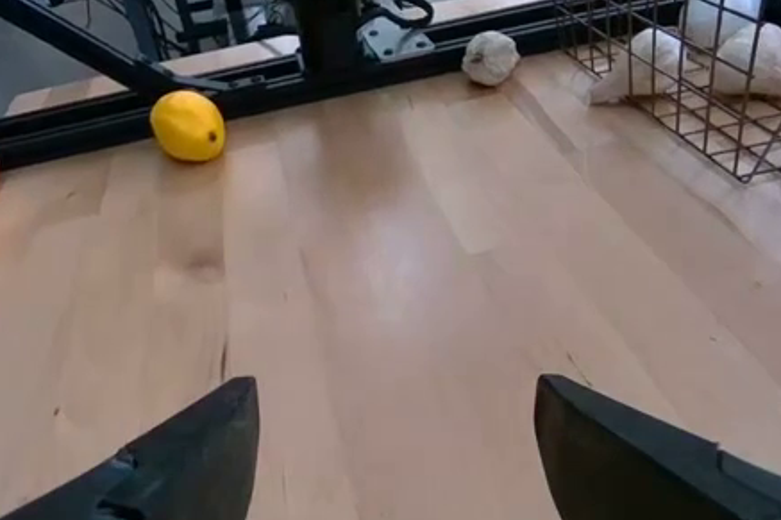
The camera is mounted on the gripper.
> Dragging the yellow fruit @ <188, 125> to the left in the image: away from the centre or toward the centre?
away from the centre
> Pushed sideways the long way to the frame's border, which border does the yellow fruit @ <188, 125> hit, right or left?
right
